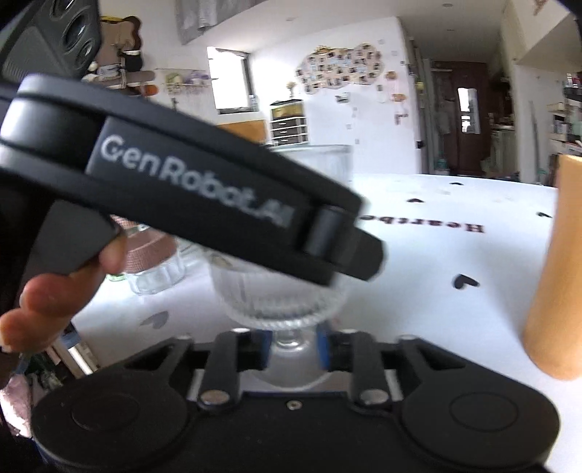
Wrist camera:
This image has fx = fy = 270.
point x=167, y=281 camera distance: 282 millimeters.
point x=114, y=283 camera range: 315 millimeters.
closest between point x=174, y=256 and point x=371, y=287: Point x=371, y=287.
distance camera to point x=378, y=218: 386 millimeters.
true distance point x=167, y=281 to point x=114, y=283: 114 millimeters.
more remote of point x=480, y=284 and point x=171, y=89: Point x=171, y=89.
